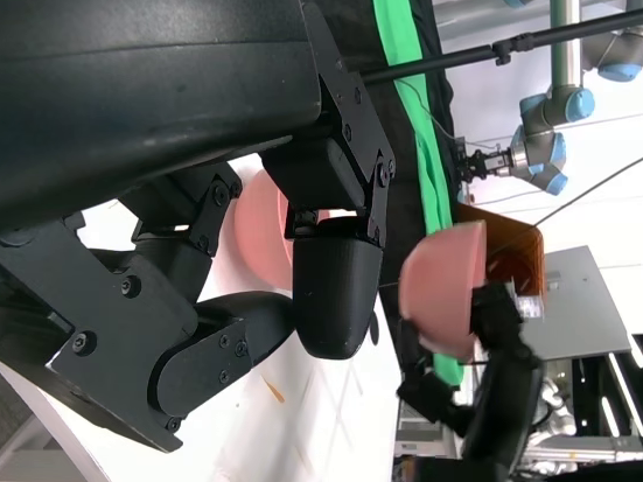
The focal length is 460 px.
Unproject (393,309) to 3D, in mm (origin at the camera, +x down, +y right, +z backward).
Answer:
(161, 169, -1078)

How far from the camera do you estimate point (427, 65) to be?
824mm

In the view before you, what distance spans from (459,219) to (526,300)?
1.110 feet

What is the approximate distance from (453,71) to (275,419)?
1.796 meters

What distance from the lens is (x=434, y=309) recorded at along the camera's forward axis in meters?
0.370

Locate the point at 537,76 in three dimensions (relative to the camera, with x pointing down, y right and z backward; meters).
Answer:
(-0.658, 0.863, -1.821)

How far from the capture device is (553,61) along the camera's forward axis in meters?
1.158

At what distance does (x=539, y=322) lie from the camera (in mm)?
1499

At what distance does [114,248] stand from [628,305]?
8.691 ft

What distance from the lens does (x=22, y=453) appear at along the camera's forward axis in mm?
873

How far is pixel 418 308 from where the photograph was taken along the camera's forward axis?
0.380 meters

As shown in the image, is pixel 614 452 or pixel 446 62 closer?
pixel 446 62

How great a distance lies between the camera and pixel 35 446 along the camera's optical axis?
89.0cm

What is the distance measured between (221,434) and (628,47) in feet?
5.672

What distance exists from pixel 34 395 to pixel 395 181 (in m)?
0.803

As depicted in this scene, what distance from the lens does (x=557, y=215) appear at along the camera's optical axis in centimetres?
215.4

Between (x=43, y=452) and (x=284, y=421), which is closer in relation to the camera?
(x=284, y=421)

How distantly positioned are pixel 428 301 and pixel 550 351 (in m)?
1.218

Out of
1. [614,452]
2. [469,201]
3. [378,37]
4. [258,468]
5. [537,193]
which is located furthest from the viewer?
[614,452]

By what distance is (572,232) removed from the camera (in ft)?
7.150

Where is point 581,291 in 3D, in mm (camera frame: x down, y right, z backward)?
(168, 868, -1518)

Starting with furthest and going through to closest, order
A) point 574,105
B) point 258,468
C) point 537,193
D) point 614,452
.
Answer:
point 614,452
point 537,193
point 574,105
point 258,468

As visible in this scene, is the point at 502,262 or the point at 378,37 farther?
the point at 502,262
